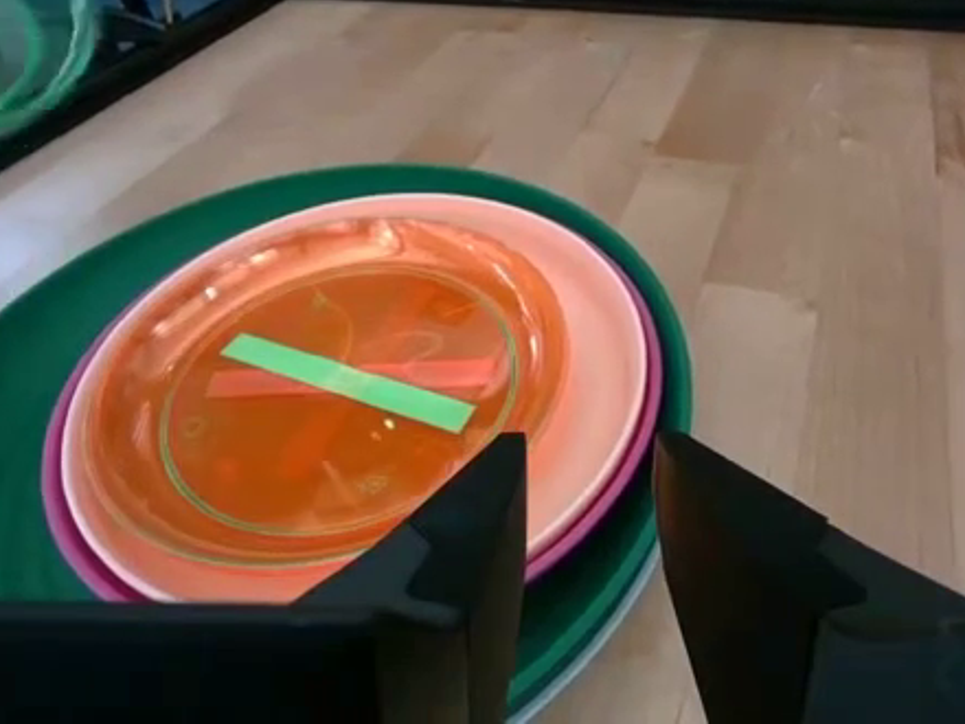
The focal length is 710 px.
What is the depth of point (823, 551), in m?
0.068
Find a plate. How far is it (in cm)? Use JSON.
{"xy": [244, 472], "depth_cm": 21.8}
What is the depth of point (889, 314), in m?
0.285
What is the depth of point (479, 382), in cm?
23.8
